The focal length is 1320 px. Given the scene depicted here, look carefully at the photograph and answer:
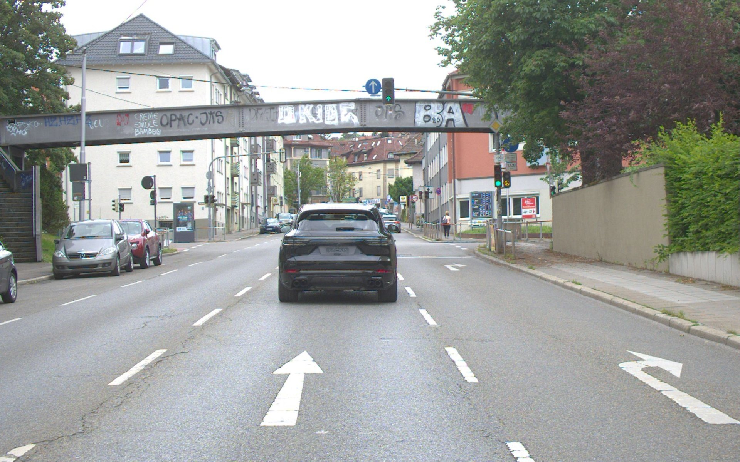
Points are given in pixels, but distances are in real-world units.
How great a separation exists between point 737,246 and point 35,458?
16762 millimetres

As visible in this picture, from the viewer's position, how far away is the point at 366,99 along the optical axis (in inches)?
2137

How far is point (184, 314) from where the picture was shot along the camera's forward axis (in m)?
19.9

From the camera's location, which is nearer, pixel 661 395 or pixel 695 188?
pixel 661 395

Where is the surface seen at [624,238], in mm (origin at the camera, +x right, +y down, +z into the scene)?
(6342, 285, 32611)

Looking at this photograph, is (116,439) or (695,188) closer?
(116,439)

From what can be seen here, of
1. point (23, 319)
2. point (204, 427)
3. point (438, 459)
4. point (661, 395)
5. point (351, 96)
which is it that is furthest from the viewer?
point (351, 96)

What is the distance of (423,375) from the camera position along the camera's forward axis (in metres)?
12.3

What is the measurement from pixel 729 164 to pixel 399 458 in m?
15.2

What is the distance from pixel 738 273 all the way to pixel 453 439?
14766mm

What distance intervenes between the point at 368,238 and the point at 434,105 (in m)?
33.8

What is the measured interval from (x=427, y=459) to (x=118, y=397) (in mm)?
3733

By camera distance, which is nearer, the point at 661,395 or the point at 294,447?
the point at 294,447

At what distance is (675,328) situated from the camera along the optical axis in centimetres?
1737

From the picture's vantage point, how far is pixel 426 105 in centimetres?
5420

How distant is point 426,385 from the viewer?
11.6m

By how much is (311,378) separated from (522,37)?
964 inches

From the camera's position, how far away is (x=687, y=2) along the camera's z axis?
32.6m

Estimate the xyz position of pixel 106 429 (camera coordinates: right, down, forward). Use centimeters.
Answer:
(-184, 143, 933)

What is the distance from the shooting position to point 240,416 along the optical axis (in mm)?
9906

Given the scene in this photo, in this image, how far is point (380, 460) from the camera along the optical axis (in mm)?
8178

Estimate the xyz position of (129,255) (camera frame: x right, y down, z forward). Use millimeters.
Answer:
(-6514, 790, 36134)

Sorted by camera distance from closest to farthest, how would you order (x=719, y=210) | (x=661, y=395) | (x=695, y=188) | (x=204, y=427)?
1. (x=204, y=427)
2. (x=661, y=395)
3. (x=719, y=210)
4. (x=695, y=188)
